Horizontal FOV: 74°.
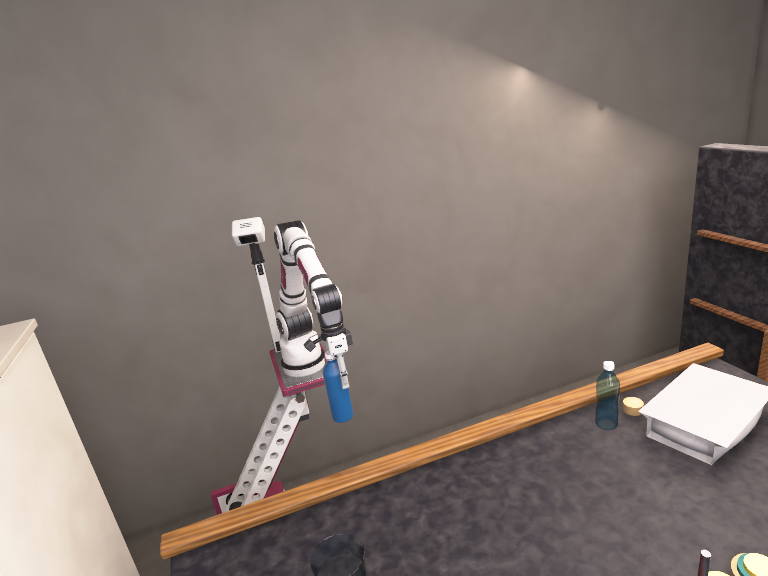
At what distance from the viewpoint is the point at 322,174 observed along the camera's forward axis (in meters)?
2.462

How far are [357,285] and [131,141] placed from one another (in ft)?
4.070

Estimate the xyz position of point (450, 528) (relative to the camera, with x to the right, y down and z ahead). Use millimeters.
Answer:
(200, 724, 1531)

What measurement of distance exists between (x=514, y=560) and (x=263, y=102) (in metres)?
2.017

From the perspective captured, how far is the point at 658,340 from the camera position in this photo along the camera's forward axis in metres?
3.640

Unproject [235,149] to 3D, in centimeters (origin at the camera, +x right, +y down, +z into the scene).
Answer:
(-67.1, -62.5, 229.5)

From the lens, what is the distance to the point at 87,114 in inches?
81.34

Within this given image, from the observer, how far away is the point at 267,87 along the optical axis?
2260mm

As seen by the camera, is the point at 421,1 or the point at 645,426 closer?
the point at 645,426

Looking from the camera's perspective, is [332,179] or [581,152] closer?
[332,179]

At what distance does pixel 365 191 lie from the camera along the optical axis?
2.562m

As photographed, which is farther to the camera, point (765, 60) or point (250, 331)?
point (765, 60)

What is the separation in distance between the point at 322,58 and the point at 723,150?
1986mm

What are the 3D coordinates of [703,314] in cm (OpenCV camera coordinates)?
(177.9, 14.8, 283.0)

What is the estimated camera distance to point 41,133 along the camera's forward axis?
80.08 inches

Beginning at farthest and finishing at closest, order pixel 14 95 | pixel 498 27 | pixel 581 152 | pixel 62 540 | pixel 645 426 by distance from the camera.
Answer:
pixel 581 152 > pixel 498 27 > pixel 14 95 > pixel 645 426 > pixel 62 540

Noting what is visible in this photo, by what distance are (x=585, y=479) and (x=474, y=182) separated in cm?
163.6

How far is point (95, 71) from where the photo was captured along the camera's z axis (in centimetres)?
203.0

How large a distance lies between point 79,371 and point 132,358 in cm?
23.1

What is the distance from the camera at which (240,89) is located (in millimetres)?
2226

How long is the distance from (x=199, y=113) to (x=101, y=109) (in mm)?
377

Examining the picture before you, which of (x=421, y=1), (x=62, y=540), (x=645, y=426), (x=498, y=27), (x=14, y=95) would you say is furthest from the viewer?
(x=498, y=27)

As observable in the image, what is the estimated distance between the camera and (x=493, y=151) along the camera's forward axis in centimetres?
273.2
